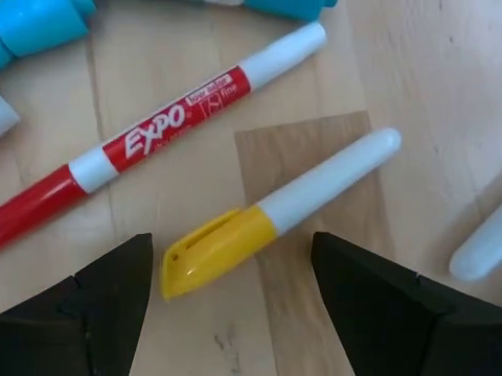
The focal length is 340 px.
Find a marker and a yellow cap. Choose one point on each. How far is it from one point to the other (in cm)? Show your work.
Marker: pixel (81, 177), depth ~ 9.9 cm
Yellow cap: pixel (210, 251), depth ~ 9.8 cm
Gap across the image ~ 4.4 cm
Depth gap = 9.9 - 9.8 = 0.1 cm
Distance = sqrt(gap across the image**2 + depth gap**2) = sqrt(4.4**2 + 0.1**2) = 4.4 cm
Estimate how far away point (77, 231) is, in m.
0.108
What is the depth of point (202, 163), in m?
0.111
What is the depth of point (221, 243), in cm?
9.9
